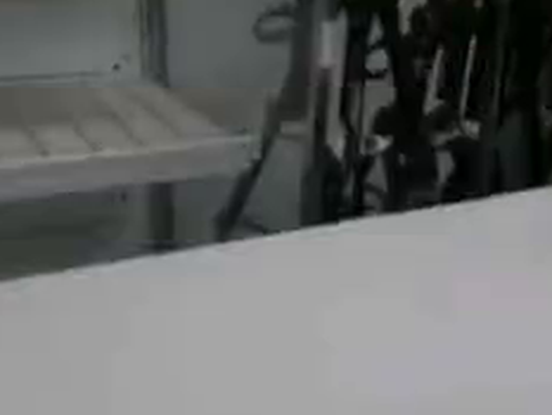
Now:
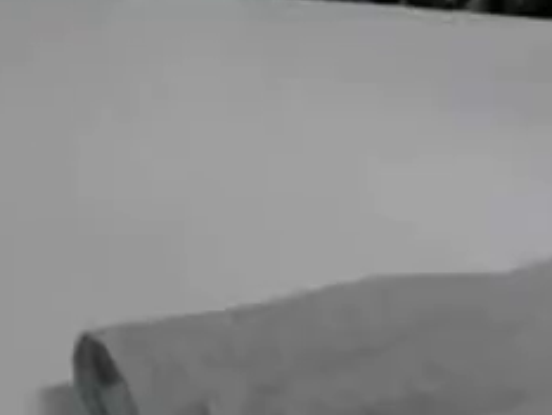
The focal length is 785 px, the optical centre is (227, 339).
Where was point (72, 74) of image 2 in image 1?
out of view
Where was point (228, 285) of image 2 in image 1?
out of view
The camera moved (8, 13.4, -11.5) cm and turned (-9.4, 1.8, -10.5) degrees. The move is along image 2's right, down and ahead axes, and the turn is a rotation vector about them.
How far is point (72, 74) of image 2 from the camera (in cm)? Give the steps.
In image 1: out of view, so can't triangulate
Depth ≈ 46.6 cm
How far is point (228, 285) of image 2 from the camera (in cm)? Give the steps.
In image 1: out of view, so can't triangulate
Depth ≈ 33.2 cm
